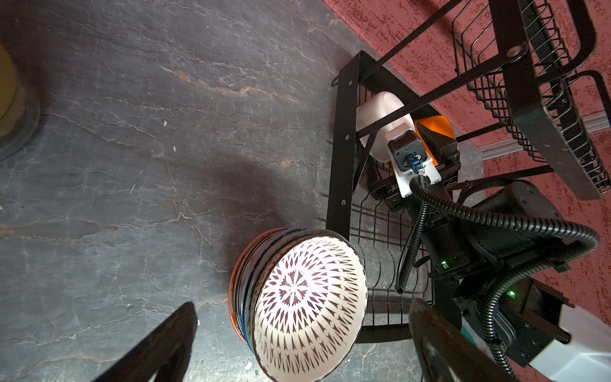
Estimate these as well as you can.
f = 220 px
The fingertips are 0.189 meters off the counter.
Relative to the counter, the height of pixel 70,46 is 0.000 meters.
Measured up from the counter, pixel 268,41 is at 0.000 meters.
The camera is 0.277 meters above the counter.
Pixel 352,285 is 0.109 meters above the counter.
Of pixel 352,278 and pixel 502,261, pixel 502,261 is higher.
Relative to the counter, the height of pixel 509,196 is 0.209 meters.
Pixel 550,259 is 0.222 meters above the counter.
